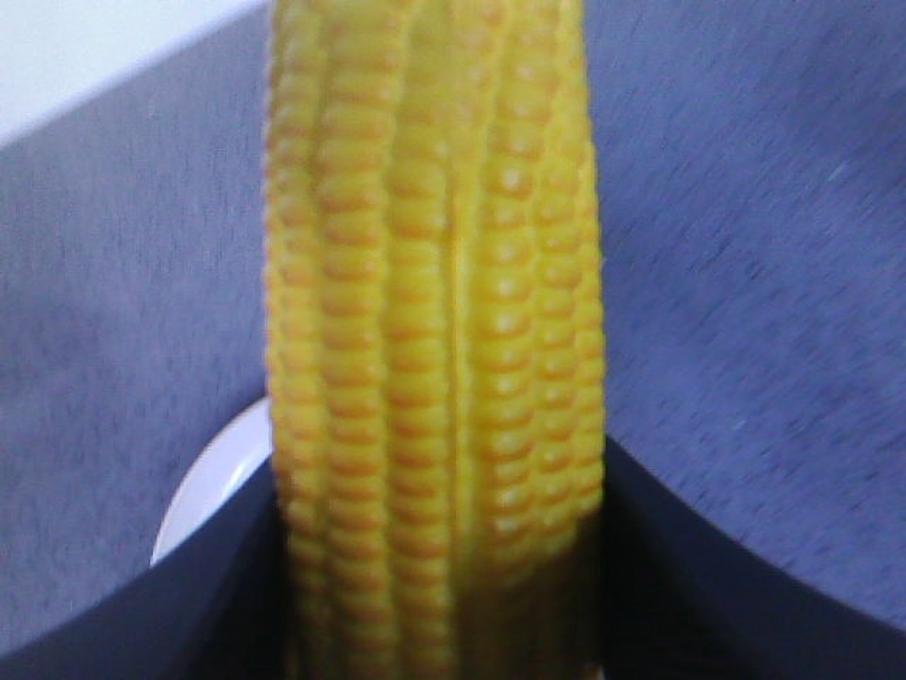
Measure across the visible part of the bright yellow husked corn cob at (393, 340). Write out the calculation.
Real span ≈ 4.6 cm
Opposite edges: (269, 342), (601, 337)
Span in pixels = √((601 − 269)² + (342 − 337)²) = 332 px
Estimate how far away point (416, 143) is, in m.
0.084
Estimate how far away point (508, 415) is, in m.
0.089
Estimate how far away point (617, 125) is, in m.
0.365
